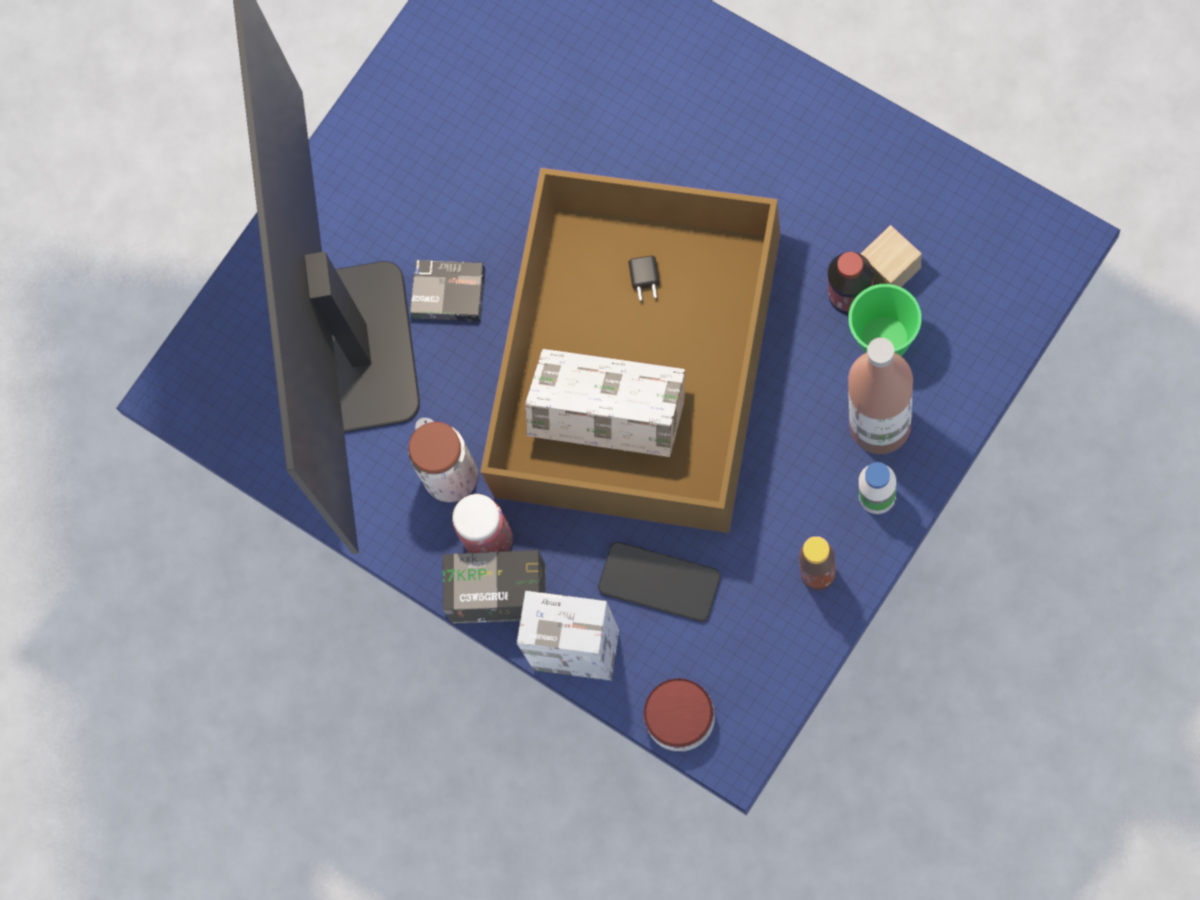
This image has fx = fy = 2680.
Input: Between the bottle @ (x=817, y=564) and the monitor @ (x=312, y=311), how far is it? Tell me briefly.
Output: ~0.67 meters
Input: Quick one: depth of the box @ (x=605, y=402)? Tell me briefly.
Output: 3.29 meters.
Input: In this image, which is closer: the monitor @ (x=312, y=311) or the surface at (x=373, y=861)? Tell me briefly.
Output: The monitor @ (x=312, y=311), it seems.
